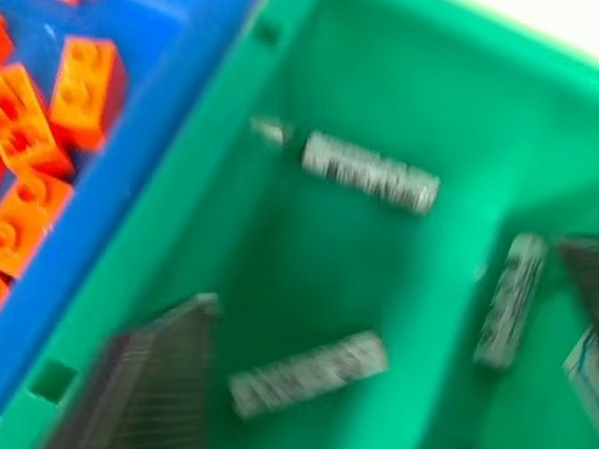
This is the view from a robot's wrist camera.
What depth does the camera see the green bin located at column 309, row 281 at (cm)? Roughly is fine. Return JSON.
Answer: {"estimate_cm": 19}
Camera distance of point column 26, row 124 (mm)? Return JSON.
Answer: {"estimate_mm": 190}
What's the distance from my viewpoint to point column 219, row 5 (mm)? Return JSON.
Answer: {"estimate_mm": 156}
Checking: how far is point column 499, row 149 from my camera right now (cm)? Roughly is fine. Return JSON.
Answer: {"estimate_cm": 18}
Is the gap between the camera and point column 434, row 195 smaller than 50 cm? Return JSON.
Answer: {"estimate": true}
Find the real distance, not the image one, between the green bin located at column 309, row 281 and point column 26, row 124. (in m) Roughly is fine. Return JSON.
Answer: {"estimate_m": 0.11}
